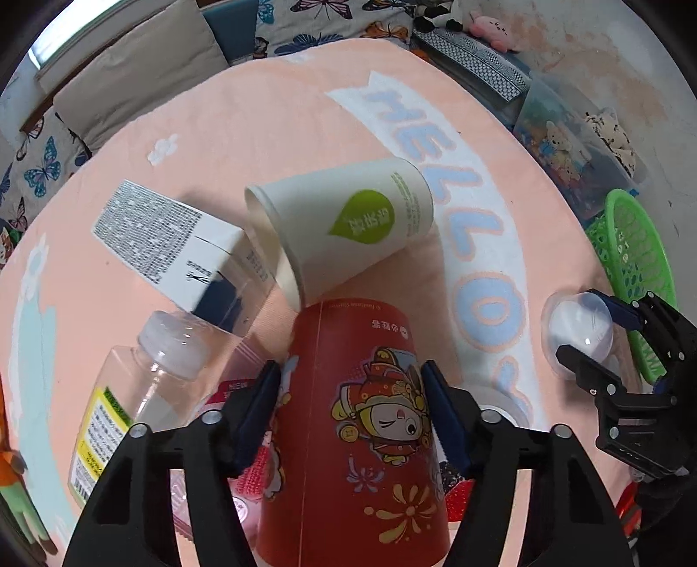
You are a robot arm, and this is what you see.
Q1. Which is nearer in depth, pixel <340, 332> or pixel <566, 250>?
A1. Pixel <340, 332> is the nearer one.

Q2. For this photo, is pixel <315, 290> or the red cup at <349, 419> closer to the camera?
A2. Pretty sure it's the red cup at <349, 419>.

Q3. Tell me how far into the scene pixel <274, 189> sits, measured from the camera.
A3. It's about 9.9 cm away.

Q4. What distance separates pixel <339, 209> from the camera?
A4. 10.4 cm, roughly.

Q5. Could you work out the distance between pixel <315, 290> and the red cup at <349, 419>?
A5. Close to 5.3 cm.

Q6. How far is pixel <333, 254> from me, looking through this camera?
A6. Roughly 10.5 cm from the viewpoint.

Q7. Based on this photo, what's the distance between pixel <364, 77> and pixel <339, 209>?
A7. Somewhere around 25.3 cm.

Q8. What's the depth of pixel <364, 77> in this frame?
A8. Its depth is about 23.2 cm.

